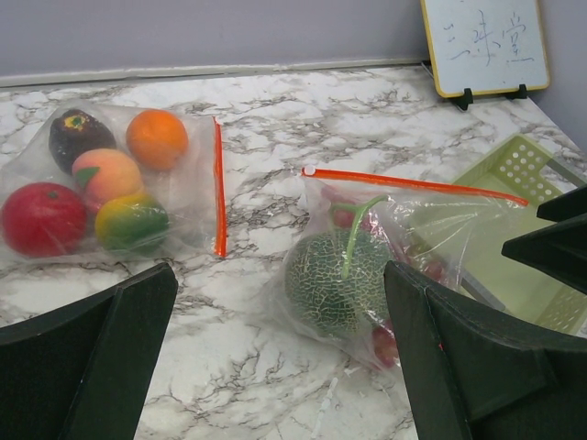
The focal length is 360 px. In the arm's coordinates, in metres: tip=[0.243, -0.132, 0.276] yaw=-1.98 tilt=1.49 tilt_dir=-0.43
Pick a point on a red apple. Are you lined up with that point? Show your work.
Red apple: pixel (43, 214)
Going straight down, the gripper lands at: (250, 391)
Error right in the picture ≈ -0.220 m
Error up in the picture ≈ 0.146 m
Picture right, in the arm's axes = (cos(yaw), sin(yaw)) = (cos(-1.98), sin(-1.98)) = (-0.398, -0.917)
Picture up, in the arm's axes = (-sin(yaw), cos(yaw)) = (0.917, -0.398)
Move = error right × picture right + error up × picture up = -0.220 × (-0.398, -0.917) + 0.146 × (0.917, -0.398) = (0.221, 0.144) m
Target = tip + move = (0.243, -0.132) + (0.221, 0.144) = (0.464, 0.012) m
Distance to move = √(0.221² + 0.144²) = 0.264 m
Lined up (within 0.02 m)? 0.264 ≥ 0.02, so no
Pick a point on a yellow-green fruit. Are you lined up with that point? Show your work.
Yellow-green fruit: pixel (131, 222)
Going straight down, the gripper lands at: (250, 391)
Error right in the picture ≈ -0.135 m
Error up in the picture ≈ 0.146 m
Picture right, in the arm's axes = (cos(yaw), sin(yaw)) = (cos(-1.98), sin(-1.98)) = (-0.398, -0.917)
Picture up, in the arm's axes = (-sin(yaw), cos(yaw)) = (0.917, -0.398)
Move = error right × picture right + error up × picture up = -0.135 × (-0.398, -0.917) + 0.146 × (0.917, -0.398) = (0.188, 0.066) m
Target = tip + move = (0.243, -0.132) + (0.188, 0.066) = (0.431, -0.066) m
Distance to move = √(0.188² + 0.066²) = 0.199 m
Lined up (within 0.02 m)? 0.199 ≥ 0.02, so no
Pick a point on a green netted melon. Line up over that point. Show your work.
Green netted melon: pixel (333, 304)
Going straight down, the gripper lands at: (250, 391)
Error right in the picture ≈ 0.066 m
Error up in the picture ≈ 0.057 m
Picture right, in the arm's axes = (cos(yaw), sin(yaw)) = (cos(-1.98), sin(-1.98)) = (-0.398, -0.917)
Picture up, in the arm's axes = (-sin(yaw), cos(yaw)) = (0.917, -0.398)
Move = error right × picture right + error up × picture up = 0.066 × (-0.398, -0.917) + 0.057 × (0.917, -0.398) = (0.026, -0.083) m
Target = tip + move = (0.243, -0.132) + (0.026, -0.083) = (0.269, -0.215) m
Distance to move = √(0.026² + (-0.083)²) = 0.087 m
Lined up before moving (within 0.02 m)? 0.087 ≥ 0.02, so no
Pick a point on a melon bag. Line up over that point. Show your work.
Melon bag: pixel (370, 220)
Going straight down, the gripper lands at: (250, 391)
Error right in the picture ≈ 0.098 m
Error up in the picture ≈ 0.128 m
Picture right, in the arm's axes = (cos(yaw), sin(yaw)) = (cos(-1.98), sin(-1.98)) = (-0.398, -0.917)
Picture up, in the arm's axes = (-sin(yaw), cos(yaw)) = (0.917, -0.398)
Move = error right × picture right + error up × picture up = 0.098 × (-0.398, -0.917) + 0.128 × (0.917, -0.398) = (0.078, -0.141) m
Target = tip + move = (0.243, -0.132) + (0.078, -0.141) = (0.321, -0.273) m
Distance to move = √(0.078² + (-0.141)²) = 0.161 m
Lined up before moving (within 0.02 m)? 0.161 ≥ 0.02, so no
